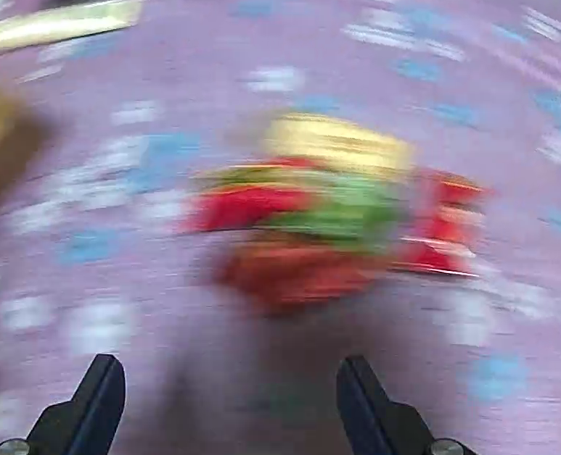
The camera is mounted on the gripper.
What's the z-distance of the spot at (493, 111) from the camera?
259 mm
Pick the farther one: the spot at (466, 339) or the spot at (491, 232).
the spot at (491, 232)
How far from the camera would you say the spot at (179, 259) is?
196 mm
